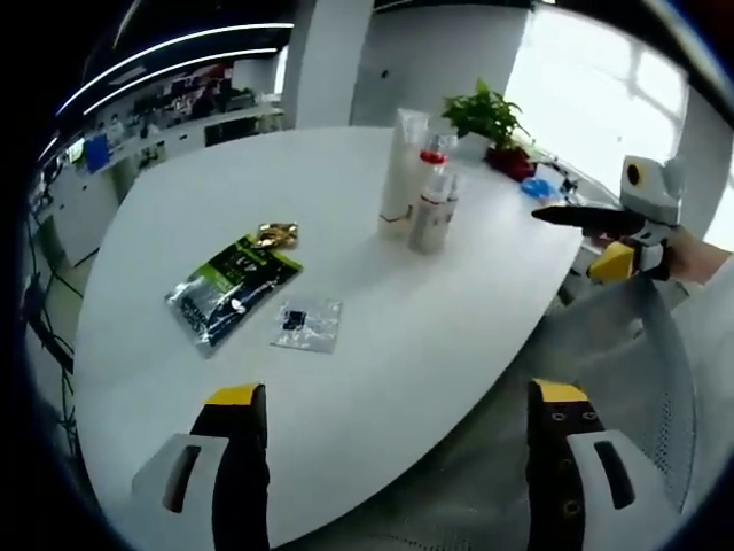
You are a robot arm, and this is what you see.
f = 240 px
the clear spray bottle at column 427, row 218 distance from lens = 305 mm
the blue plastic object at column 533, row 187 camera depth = 711 mm
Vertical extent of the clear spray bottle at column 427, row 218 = 114 mm
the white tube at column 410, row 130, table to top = 177 mm
